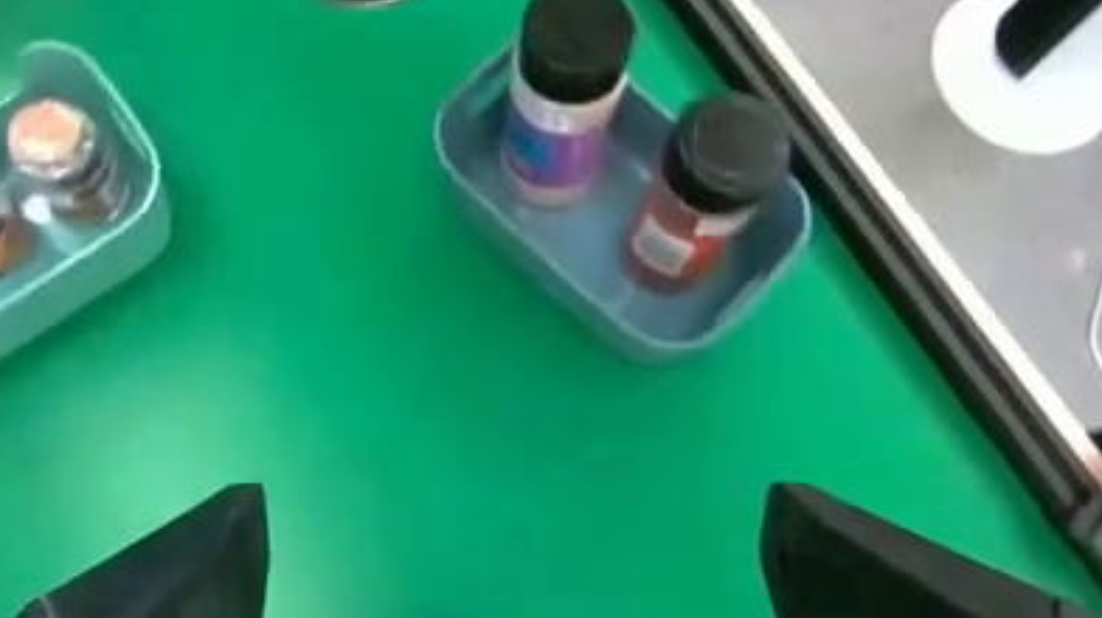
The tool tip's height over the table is 306 millimetres.
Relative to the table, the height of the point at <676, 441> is 0 millimetres.
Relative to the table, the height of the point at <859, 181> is 15 millimetres.
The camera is 416 millimetres above the table.
